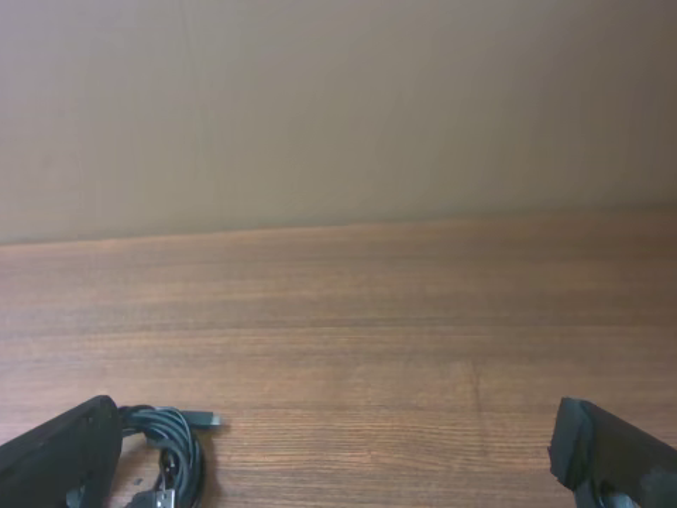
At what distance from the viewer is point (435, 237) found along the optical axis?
1.850 ft

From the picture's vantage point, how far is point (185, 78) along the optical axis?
0.559m

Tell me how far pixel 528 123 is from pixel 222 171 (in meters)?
0.394

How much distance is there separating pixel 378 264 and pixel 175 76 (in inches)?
13.29

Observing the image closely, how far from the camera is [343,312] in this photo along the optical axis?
44.1cm

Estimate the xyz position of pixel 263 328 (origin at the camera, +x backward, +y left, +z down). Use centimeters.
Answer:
(-43.1, 7.1, 6.9)

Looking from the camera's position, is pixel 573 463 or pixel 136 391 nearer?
pixel 573 463

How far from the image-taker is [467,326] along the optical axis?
402 mm

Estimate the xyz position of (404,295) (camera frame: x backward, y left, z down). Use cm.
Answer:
(-45.5, -6.5, 4.1)

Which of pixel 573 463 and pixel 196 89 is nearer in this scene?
pixel 573 463

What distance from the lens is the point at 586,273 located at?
0.458 meters

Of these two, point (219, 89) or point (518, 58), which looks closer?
point (518, 58)

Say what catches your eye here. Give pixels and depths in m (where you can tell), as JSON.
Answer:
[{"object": "plain wall", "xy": [349, 99], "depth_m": 0.556}, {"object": "cables", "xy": [167, 450]}]

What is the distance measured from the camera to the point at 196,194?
0.631 m

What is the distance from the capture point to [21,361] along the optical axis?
16.63 inches

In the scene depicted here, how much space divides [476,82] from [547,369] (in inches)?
13.63

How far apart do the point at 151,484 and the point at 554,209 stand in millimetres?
550

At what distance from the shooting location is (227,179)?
617mm
